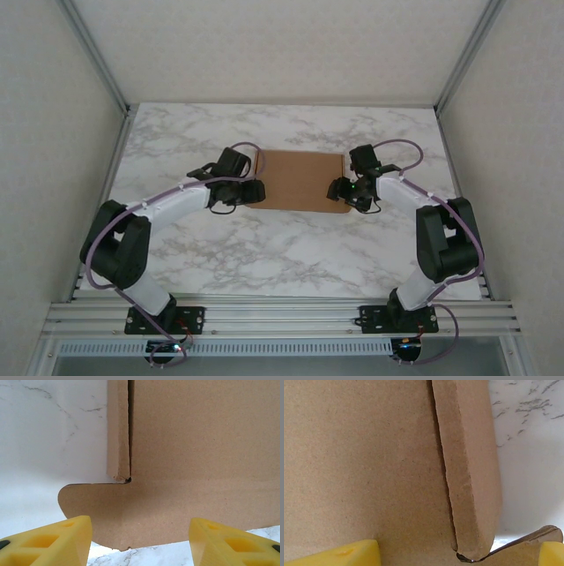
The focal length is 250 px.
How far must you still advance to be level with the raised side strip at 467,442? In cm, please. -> 1.0 cm.
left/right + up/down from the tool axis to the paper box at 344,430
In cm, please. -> Left 4.6 cm and up 4.0 cm.
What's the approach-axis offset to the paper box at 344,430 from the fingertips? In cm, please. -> 2.3 cm.
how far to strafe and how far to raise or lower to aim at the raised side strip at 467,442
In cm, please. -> Right 0.2 cm and up 4.1 cm.
